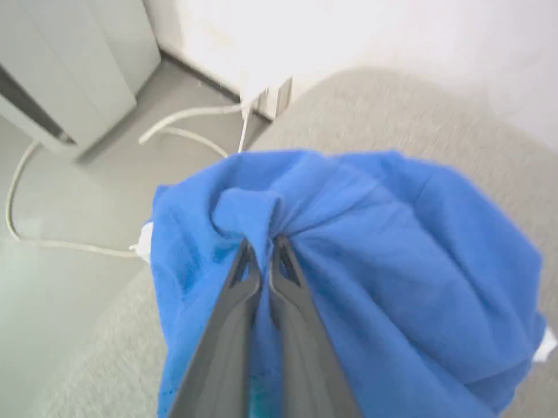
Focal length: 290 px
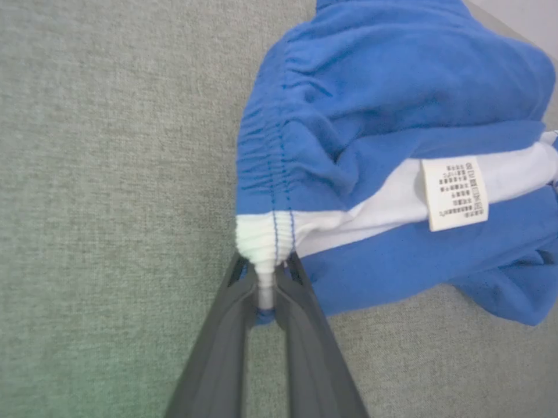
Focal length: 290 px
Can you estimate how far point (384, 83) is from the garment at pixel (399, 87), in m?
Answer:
0.005 meters
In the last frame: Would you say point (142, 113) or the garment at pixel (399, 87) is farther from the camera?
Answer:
point (142, 113)
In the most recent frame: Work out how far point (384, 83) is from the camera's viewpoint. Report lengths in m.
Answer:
0.087 meters
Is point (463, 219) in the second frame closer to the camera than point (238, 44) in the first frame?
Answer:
yes
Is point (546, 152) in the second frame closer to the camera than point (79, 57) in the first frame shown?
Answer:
yes
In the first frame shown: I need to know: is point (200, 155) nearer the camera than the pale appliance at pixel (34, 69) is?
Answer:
no
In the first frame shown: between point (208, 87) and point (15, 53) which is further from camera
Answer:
point (208, 87)
